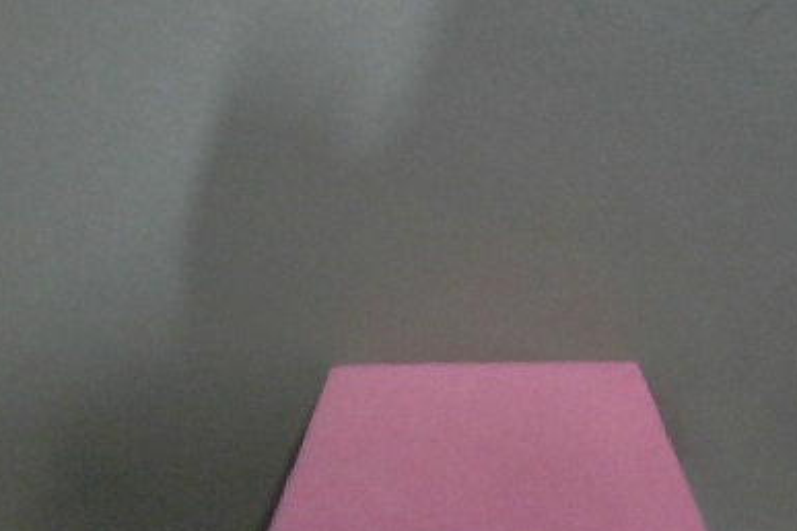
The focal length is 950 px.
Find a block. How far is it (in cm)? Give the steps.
Location: (460, 490)
Endpoints: (285, 492), (688, 492)
Size in pixels = 688 - 285 = 403 px
True size ≈ 5.9 cm
Distance = focal length × true size / size in pixels = 950 × 5.9 / 403 = 13.9 cm
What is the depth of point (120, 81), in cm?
18.1
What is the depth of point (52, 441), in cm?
19.1
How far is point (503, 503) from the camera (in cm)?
13.6
